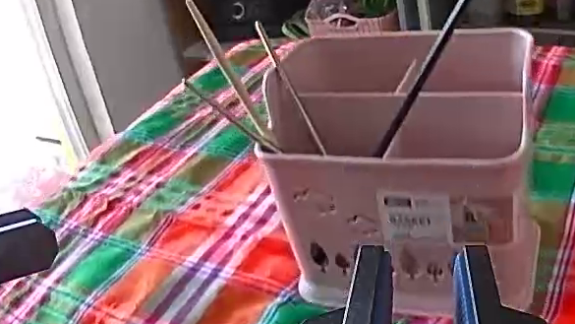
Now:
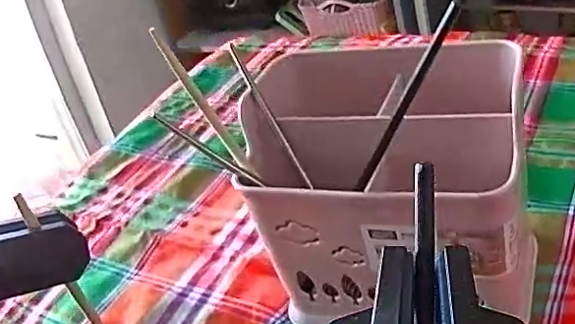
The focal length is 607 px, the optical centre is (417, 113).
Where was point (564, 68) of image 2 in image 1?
[567, 74]
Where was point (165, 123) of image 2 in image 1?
[178, 115]
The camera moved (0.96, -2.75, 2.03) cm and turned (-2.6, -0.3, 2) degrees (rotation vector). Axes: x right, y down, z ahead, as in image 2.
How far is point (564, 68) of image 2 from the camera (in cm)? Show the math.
Same point in image 1: (567, 74)
Lens distortion: small
Without the rotation = (567, 74) rotated by (2.6, 0.3, -2) degrees = (569, 41)
Shift in y = 41 - 68 = -27 px
Pixels from centre = 41 - 113 = -72 px
Depth = (focal length * move down - pixels from centre * move ahead) / shift = (607 * (-2.75) - (-72) * 2.03) / (-27) = (-1669.25 - (-146.16)) / (-27) = -1523.09 / (-27) = 56.4 cm
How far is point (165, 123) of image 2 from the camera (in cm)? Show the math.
Same point in image 1: (178, 115)
Lens distortion: too large to triangulate
Estimated depth ≈ 59.2 cm
